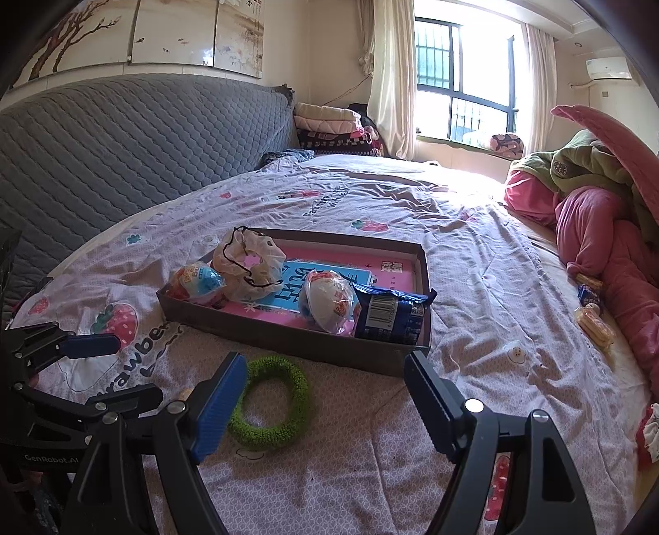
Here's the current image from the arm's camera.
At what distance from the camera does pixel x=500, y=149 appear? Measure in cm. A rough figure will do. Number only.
199
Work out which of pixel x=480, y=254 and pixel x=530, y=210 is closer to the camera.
pixel x=480, y=254
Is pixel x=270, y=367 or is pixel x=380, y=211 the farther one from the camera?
pixel x=380, y=211
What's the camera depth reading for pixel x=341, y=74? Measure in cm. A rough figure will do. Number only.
201
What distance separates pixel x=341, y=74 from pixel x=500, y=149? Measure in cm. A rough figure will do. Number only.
193
